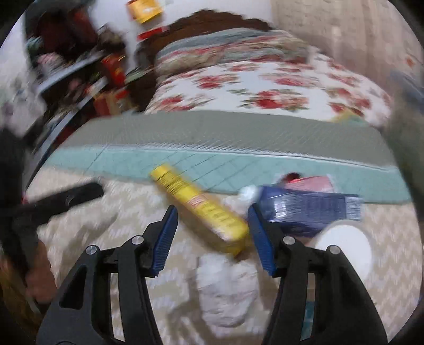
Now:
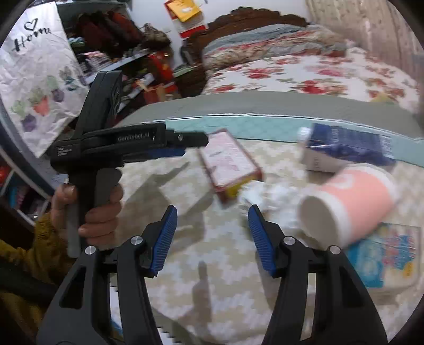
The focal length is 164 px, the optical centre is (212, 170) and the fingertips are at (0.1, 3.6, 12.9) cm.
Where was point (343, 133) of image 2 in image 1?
[299, 202]
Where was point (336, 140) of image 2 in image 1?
[289, 213]
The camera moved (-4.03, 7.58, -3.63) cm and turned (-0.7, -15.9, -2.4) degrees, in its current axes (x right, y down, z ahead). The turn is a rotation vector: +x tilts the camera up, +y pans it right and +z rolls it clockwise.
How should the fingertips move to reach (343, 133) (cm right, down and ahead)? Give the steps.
Match in image 1: (299, 202)
Lens distortion: too large to triangulate
Depth by eye ≈ 14.1 cm
Right of the camera ≈ 15.3 cm
Down from the camera ≈ -4.3 cm
Offset = (right, down, depth) − fingertips = (15.3, -4.3, 14.1) − (0.1, 3.6, 12.9) = (15.2, -7.9, 1.2) cm
Between the fingers? no
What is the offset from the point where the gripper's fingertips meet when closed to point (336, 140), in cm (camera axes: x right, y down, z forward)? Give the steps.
Match in image 1: (289, 213)
Lens distortion: too large to triangulate
Depth by eye ≈ 14.2 cm
Right of the camera ≈ 13.9 cm
Down from the camera ≈ -3.4 cm
Offset = (right, down, depth) − fingertips = (13.9, -3.4, 14.2) − (0.1, 3.6, 12.9) = (13.8, -7.0, 1.3) cm
Between the fingers? no
